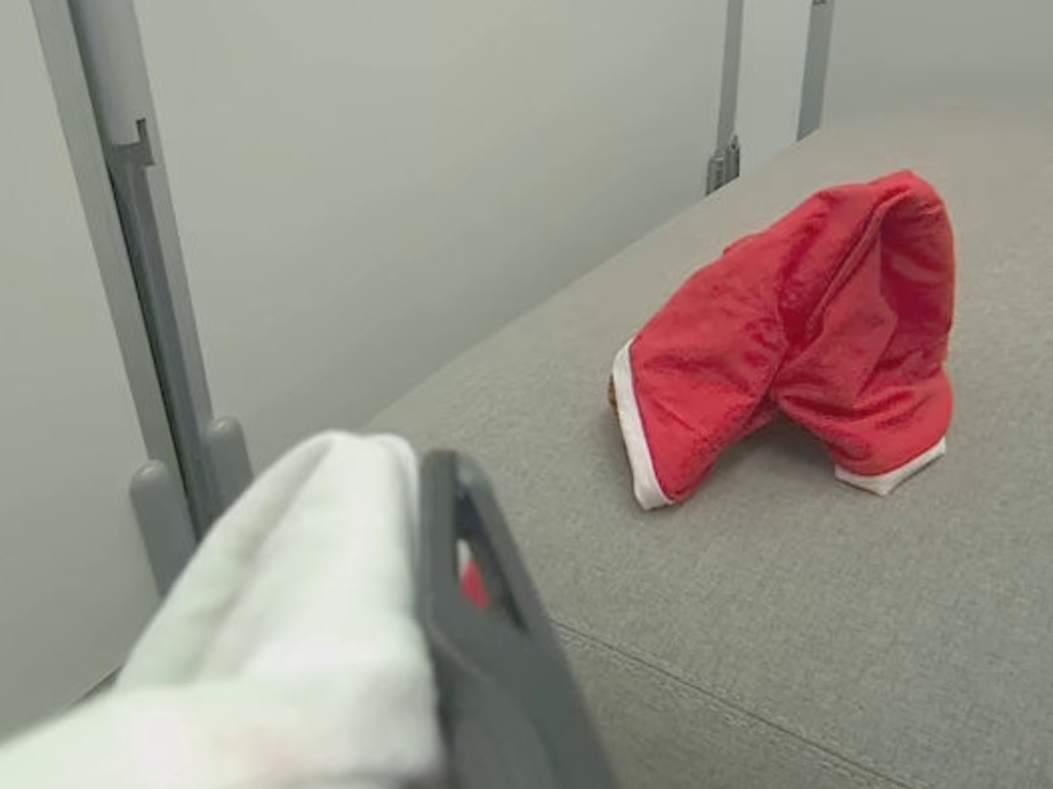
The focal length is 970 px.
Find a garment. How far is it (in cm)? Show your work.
Location: (804, 326)
Edge pixels: (619, 350), (950, 329)
Apparent span = √((950 − 619)² + (350 − 329)²) = 332 px
True span ≈ 16.3 cm
Distance from the camera = focal length × true span / apparent span = 970 × 16.3 / 332 = 47.6 cm
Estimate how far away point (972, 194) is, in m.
0.818
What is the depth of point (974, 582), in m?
0.416
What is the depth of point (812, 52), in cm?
143.2
